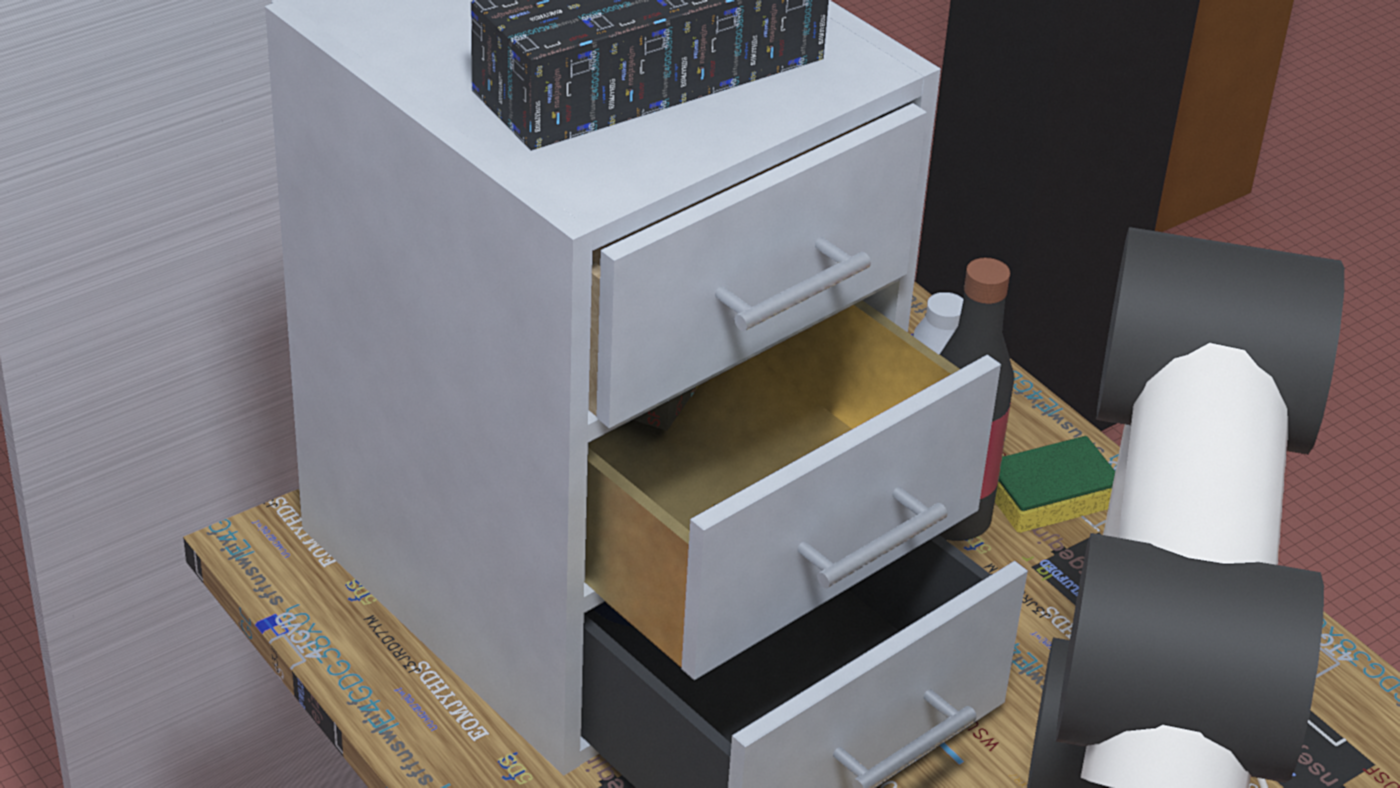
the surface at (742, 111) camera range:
5.1 ft
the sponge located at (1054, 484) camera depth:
6.4 ft
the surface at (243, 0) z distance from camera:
6.8 ft
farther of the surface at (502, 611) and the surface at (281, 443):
the surface at (281, 443)
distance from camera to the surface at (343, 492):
6.0 ft
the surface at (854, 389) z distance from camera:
5.8 ft
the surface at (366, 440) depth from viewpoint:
5.8 ft
